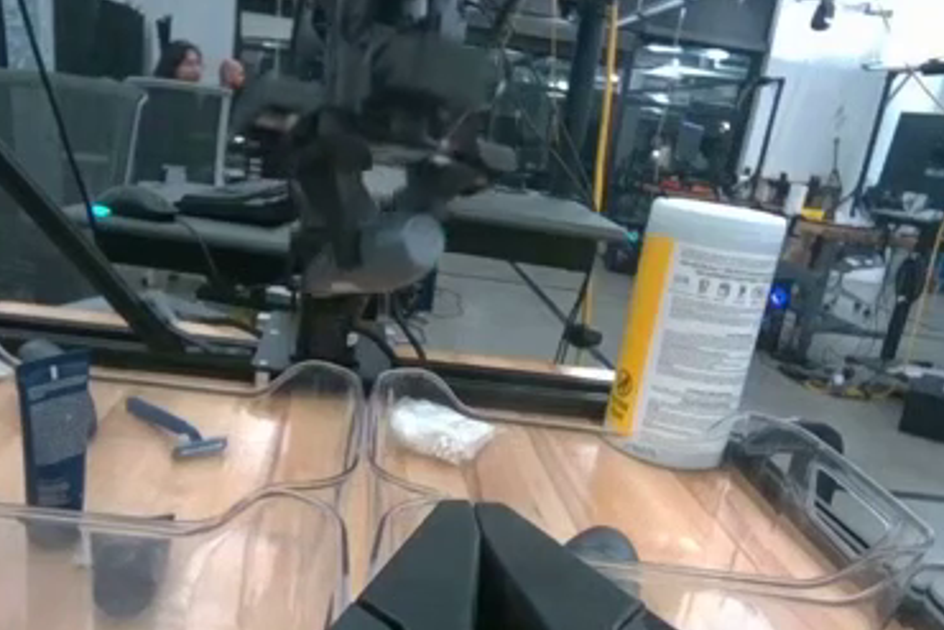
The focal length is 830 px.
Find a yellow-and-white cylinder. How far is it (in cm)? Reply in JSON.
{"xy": [710, 248], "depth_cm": 64.1}
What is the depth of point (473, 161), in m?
0.528
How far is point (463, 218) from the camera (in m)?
1.125
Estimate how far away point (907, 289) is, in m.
4.662
